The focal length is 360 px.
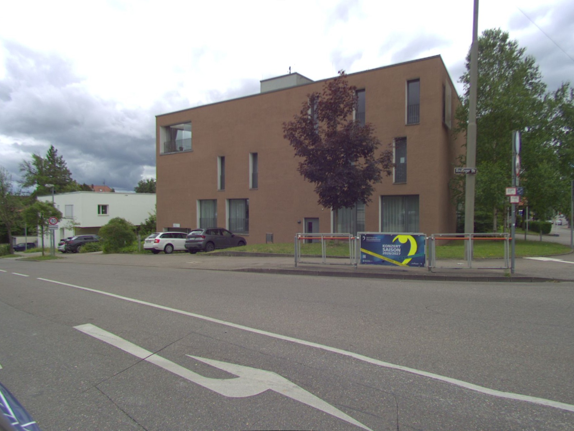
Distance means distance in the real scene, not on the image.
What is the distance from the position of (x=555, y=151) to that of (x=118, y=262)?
23.8 m

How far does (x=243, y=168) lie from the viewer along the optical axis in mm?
26212

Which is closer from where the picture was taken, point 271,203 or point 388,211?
point 388,211

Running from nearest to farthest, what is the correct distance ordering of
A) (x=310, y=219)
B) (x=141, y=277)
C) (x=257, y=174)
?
(x=141, y=277), (x=310, y=219), (x=257, y=174)

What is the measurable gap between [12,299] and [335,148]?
476 inches

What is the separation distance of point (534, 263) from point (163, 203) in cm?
2695

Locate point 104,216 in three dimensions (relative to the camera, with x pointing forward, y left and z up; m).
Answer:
(49.42, 25.34, -0.16)

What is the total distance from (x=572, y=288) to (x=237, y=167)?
21732mm

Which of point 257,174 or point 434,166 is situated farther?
point 257,174

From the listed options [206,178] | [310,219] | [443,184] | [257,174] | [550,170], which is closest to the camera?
[550,170]

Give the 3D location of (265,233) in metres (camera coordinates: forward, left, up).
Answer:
(25.32, 1.51, -1.21)

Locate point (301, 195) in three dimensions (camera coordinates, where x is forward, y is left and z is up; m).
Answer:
(23.67, -0.95, 1.31)

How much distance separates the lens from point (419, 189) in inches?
778

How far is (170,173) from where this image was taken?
99.7ft

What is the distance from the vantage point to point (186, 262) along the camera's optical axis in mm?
16913

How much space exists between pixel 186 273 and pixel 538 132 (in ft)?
65.6

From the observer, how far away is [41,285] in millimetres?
10642

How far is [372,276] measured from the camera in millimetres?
10052

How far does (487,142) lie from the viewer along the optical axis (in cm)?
1949

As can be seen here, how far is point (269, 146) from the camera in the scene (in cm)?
2504

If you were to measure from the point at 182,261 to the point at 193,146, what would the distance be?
1386 centimetres

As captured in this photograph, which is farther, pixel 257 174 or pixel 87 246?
pixel 87 246

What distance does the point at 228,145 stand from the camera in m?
27.0
